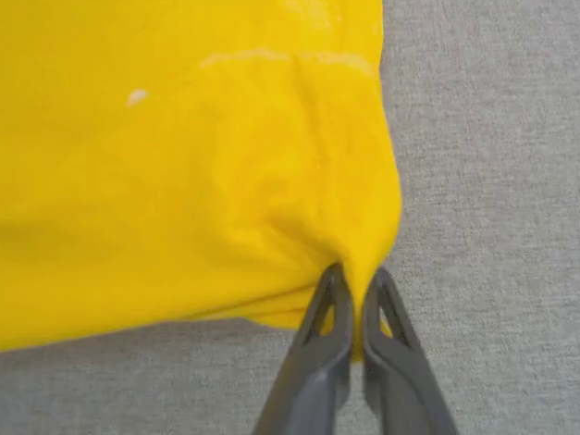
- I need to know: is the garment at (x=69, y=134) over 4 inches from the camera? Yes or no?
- Yes
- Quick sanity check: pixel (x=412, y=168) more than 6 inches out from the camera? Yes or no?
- Yes
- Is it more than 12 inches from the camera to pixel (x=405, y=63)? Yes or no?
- No
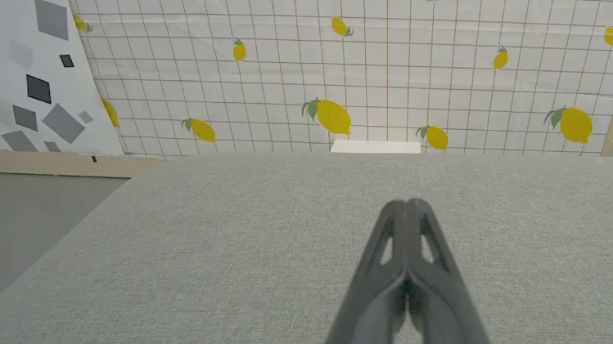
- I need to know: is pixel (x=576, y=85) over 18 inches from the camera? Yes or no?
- Yes
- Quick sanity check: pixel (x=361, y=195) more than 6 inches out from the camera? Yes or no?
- Yes
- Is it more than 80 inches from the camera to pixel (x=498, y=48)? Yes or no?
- No
